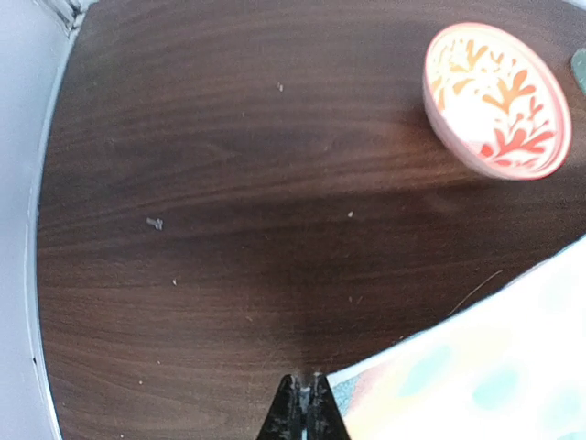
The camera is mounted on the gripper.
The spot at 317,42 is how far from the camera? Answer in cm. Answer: roughly 22.4 centimeters
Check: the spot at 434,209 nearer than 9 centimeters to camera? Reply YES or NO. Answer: NO
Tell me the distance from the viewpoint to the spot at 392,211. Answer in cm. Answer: roughly 20.4 centimeters
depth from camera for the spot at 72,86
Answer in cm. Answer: roughly 23.2 centimeters
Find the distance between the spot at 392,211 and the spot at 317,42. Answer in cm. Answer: roughly 15.2 centimeters
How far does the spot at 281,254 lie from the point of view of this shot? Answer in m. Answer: roughly 0.203 meters
